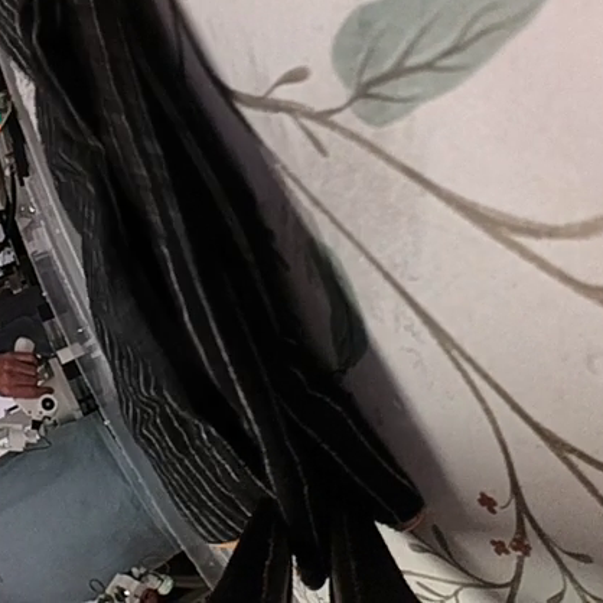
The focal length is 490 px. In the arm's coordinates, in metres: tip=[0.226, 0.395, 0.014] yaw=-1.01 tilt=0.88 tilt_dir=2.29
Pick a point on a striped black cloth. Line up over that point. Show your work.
Striped black cloth: at (72, 7)
Going straight down, the gripper lands at: (345, 479)
Error right in the picture ≈ -0.079 m
Error up in the picture ≈ 0.092 m
Picture right, in the arm's axes = (cos(yaw), sin(yaw)) = (cos(-1.01), sin(-1.01)) = (0.532, -0.847)
Picture up, in the arm's axes = (-sin(yaw), cos(yaw)) = (0.847, 0.532)
Move = error right × picture right + error up × picture up = -0.079 × (0.532, -0.847) + 0.092 × (0.847, 0.532) = (0.036, 0.116) m
Goal = tip + move = (0.226, 0.395) + (0.036, 0.116) = (0.262, 0.511) m
Distance to move = √(0.036² + 0.116²) = 0.121 m
Lined up to begin with (within 0.02 m)? 0.121 ≥ 0.02, so no
